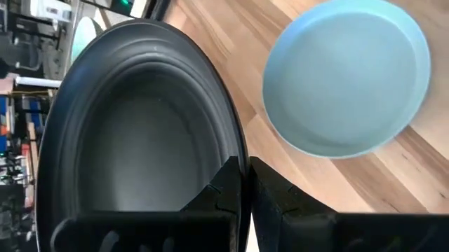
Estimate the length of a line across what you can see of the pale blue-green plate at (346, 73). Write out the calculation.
Actual span ≈ 18.5 cm
Edges: (264, 79), (429, 79)
Span in pixels = 429 - 264 = 165 px
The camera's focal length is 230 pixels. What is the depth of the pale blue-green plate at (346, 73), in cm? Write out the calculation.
Depth = focal length · actual span / span in pixels = 230 · 18.5 / 165 = 25.8 cm
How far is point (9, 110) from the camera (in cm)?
303.3
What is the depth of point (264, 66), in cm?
35.8
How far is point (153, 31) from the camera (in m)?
0.134
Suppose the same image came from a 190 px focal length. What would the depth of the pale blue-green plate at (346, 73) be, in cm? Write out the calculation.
Depth = focal length · actual span / span in pixels = 190 · 18.5 / 165 = 21.3 cm
